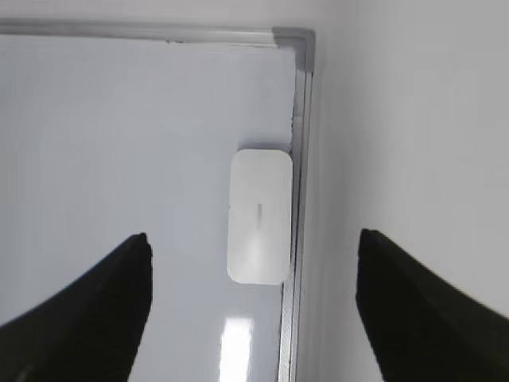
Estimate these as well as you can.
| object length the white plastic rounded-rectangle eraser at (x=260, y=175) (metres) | 0.14 |
